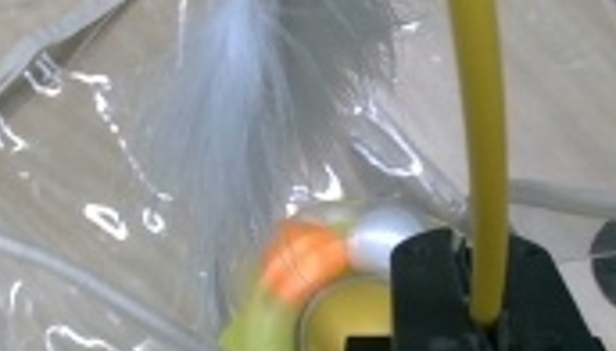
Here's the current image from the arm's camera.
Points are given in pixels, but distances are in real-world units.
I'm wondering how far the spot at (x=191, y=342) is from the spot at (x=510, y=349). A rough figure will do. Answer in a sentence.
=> A string stretched from the spot at (x=510, y=349) to the spot at (x=191, y=342) would measure 27 cm.
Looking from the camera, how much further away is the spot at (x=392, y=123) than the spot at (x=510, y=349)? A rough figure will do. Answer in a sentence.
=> The depth of the spot at (x=392, y=123) exceeds that of the spot at (x=510, y=349) by 29 cm.
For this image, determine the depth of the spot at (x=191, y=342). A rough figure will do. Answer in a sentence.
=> In camera coordinates, the spot at (x=191, y=342) has a depth of 33 cm.
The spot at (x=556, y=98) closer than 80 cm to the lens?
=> Yes.
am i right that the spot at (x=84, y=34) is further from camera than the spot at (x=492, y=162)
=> Yes.
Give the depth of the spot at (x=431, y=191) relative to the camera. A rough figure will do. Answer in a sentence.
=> Along the camera's viewing axis, the spot at (x=431, y=191) is 36 cm out.
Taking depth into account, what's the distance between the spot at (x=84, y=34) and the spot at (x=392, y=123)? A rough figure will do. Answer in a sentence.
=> The real-world distance between the spot at (x=84, y=34) and the spot at (x=392, y=123) is approximately 15 cm.
